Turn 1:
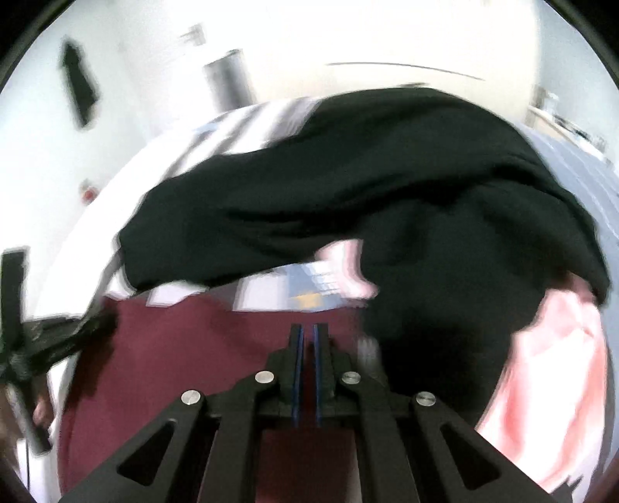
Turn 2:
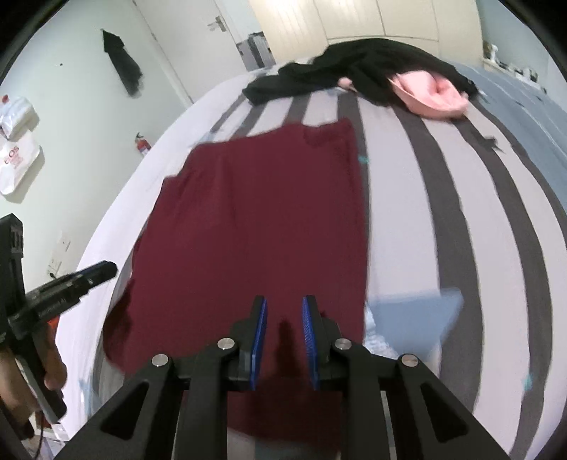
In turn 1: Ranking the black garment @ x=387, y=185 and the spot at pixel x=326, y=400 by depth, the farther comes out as the black garment @ x=387, y=185.
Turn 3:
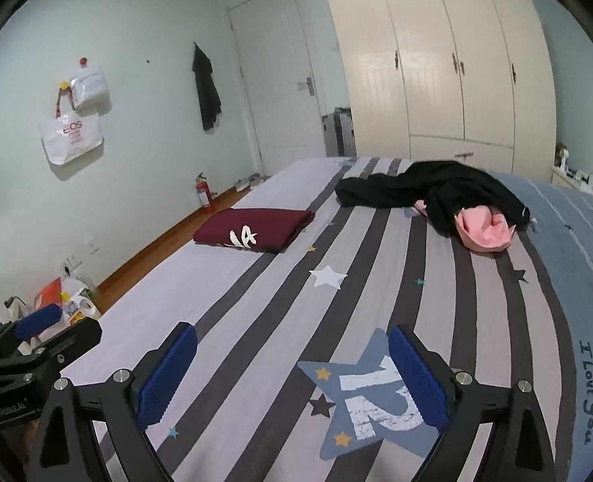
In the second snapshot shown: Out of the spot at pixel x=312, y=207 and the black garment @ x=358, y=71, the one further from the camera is the black garment @ x=358, y=71.
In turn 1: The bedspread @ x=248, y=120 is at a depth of 0.44 meters.
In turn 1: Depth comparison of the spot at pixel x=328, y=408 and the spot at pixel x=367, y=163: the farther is the spot at pixel x=367, y=163.
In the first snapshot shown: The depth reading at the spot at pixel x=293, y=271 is 0.19 meters.
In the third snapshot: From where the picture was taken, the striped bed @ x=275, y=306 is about 0.40 meters away.
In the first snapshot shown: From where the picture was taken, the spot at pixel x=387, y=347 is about 0.12 meters away.
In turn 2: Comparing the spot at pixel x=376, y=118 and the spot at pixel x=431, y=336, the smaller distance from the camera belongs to the spot at pixel x=431, y=336.
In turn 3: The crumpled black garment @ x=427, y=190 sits 0.58 meters from the camera.
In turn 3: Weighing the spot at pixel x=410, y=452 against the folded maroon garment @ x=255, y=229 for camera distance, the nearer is the spot at pixel x=410, y=452.
